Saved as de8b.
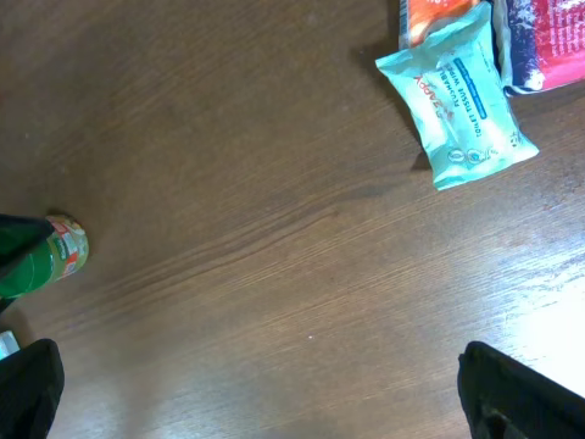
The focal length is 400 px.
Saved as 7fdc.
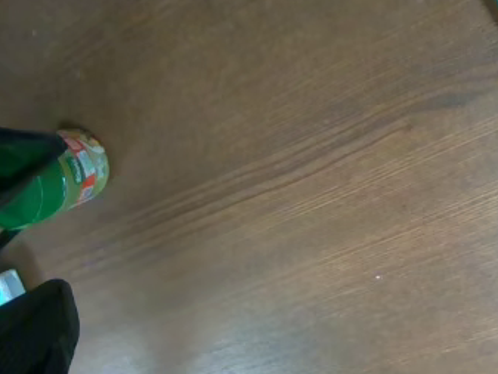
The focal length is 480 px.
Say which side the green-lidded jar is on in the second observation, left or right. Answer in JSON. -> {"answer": "left"}
